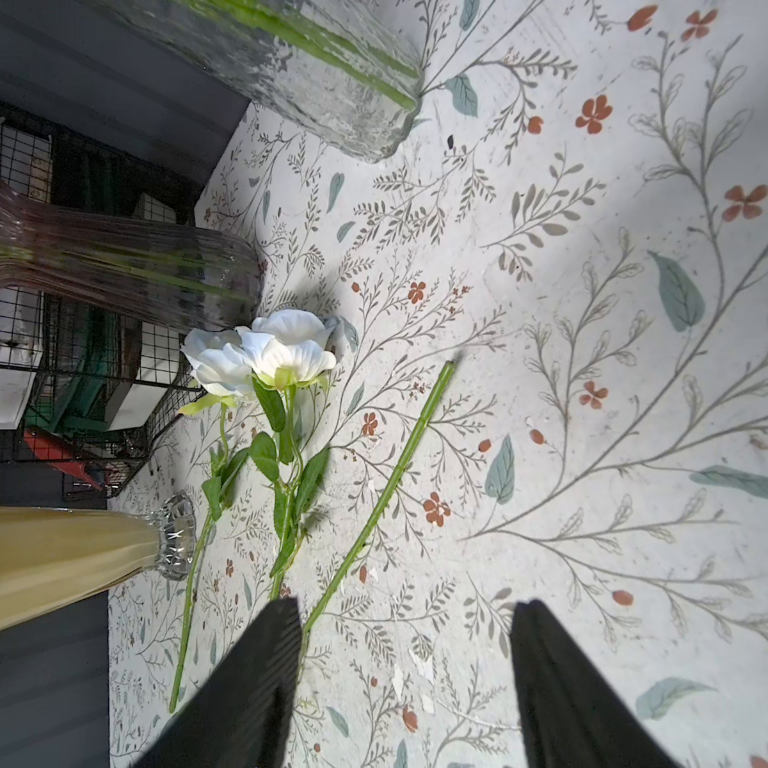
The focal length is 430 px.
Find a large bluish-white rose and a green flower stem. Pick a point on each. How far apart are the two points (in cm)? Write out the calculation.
Large bluish-white rose: at (284, 340), depth ≈ 30.8 cm
Green flower stem: at (447, 372), depth ≈ 24.6 cm
Offset across the image ≈ 11.3 cm
Depth offset = 30.8 - 24.6 = 6.2 cm
Total distance = √(offset across the image² + depth offset²) = √(11.3² + 6.2²) = 12.9 cm
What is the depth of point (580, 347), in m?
0.20
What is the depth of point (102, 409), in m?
0.50
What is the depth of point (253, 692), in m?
0.07
